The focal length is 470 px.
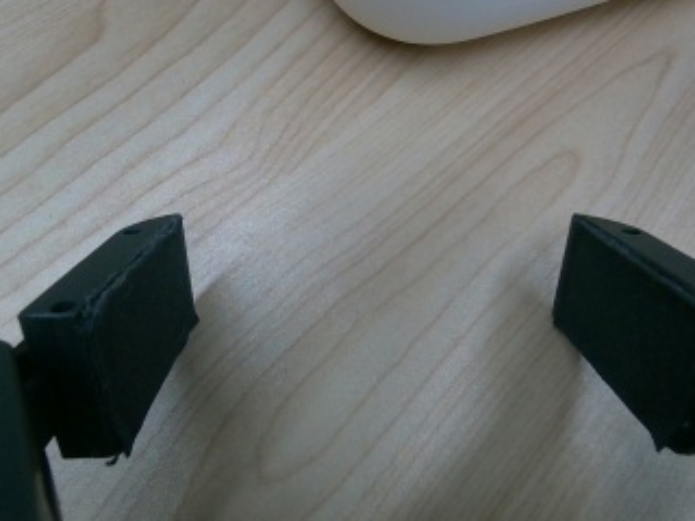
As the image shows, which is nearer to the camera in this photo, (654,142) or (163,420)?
(163,420)

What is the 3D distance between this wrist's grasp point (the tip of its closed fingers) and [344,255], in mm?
9

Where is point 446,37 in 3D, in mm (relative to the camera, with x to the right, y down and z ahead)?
(27, -61, 128)

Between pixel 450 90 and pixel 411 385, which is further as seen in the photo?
pixel 450 90

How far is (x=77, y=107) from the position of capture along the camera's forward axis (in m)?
0.129

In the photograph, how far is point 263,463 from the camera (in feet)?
0.315

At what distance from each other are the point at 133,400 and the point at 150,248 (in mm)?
24

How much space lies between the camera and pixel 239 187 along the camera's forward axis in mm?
121

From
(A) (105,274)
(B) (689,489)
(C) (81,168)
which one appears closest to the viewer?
(A) (105,274)

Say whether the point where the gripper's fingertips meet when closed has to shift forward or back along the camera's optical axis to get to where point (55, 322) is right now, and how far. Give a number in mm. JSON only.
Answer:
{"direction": "back", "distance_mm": 51}

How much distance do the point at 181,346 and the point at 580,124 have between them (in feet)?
0.393

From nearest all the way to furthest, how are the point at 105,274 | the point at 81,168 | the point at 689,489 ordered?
the point at 105,274 → the point at 689,489 → the point at 81,168

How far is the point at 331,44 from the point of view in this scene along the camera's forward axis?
0.141 meters

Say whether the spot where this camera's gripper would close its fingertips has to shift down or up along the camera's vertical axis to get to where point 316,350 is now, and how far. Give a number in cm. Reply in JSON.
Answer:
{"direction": "down", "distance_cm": 2.5}

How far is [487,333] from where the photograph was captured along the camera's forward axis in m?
0.108

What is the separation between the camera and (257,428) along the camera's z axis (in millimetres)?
99

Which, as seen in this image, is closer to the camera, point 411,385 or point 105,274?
point 105,274

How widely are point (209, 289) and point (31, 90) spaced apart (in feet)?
0.267

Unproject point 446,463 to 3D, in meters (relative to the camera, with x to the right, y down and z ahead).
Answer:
(0.020, 0.042, 0.097)

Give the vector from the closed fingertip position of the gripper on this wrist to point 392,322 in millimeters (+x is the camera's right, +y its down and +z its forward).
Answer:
(6, 19, 1)

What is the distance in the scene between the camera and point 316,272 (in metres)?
0.113

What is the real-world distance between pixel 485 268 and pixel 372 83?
6.3 cm

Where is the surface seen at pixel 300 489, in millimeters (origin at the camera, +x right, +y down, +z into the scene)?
(-9, 46, 94)

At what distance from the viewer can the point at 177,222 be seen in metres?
0.089

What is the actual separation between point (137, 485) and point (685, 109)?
0.563 feet

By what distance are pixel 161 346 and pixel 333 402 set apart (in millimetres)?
39

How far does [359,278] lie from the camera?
11.2cm
